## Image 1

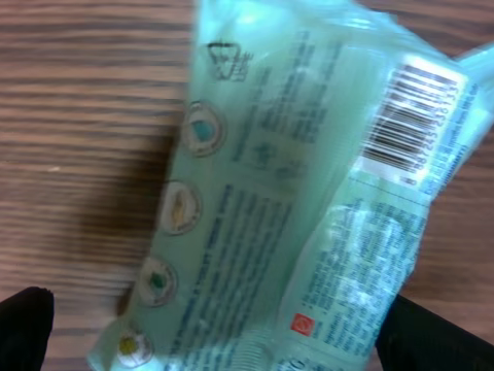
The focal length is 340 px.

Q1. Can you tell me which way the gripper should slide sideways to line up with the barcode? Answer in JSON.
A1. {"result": "right"}

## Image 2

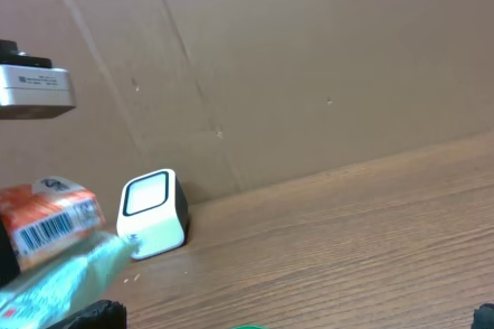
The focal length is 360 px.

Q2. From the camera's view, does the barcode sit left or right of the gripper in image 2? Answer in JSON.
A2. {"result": "left"}

